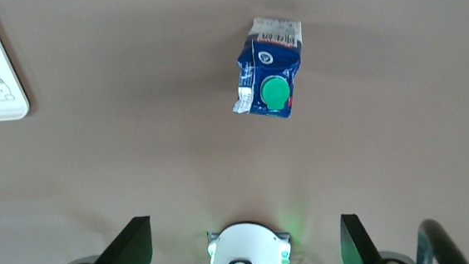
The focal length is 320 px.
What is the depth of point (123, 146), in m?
0.645
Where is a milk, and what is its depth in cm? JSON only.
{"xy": [269, 67], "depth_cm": 34.6}
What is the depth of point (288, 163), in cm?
63.6
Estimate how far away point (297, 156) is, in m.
0.627
